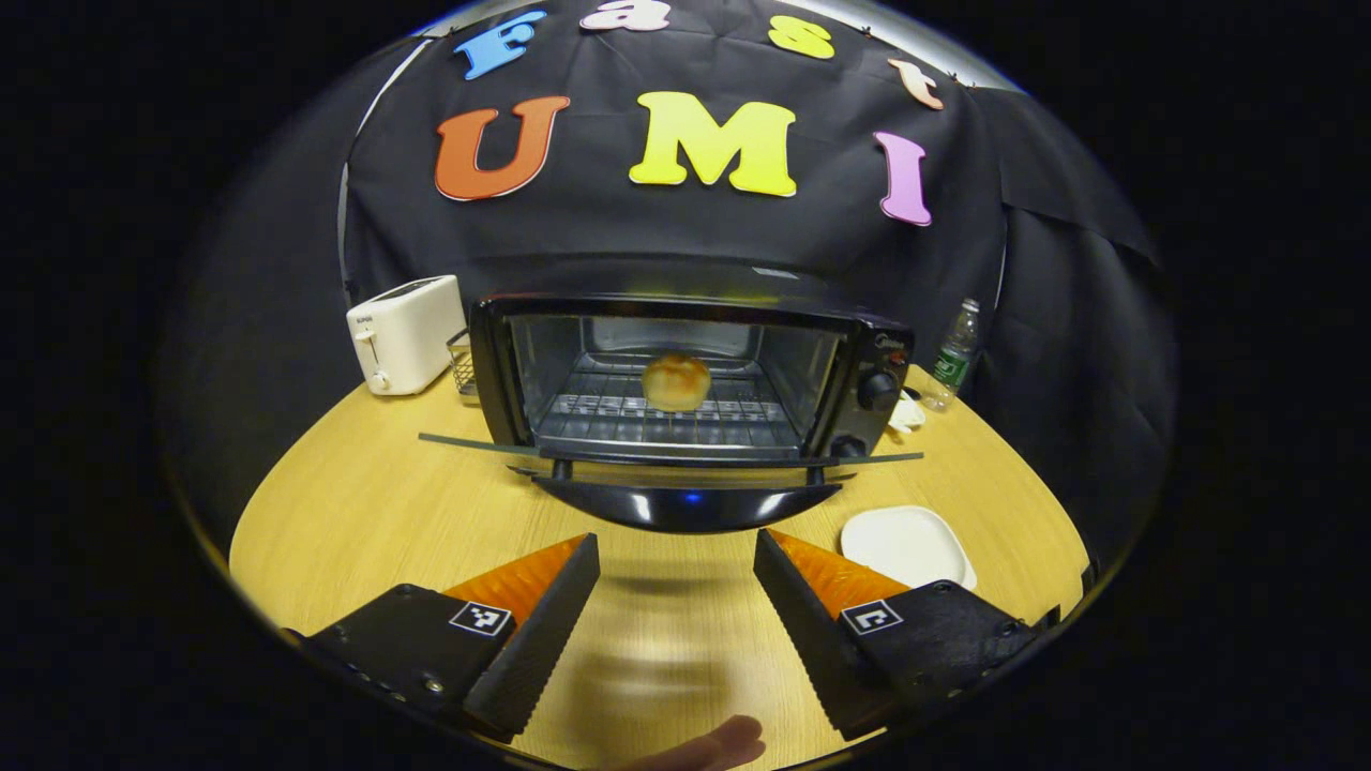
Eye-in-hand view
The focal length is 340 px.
The white plate near 897,539 never gets reached by a sideways scan starting at the image centre if the scan goes which way, right or left? Left.
If you guide a person sharing the camera's view toward the white toaster by clock directions, with 12 straight ahead, is it closer to 9 o'clock or 3 o'clock? 9 o'clock.
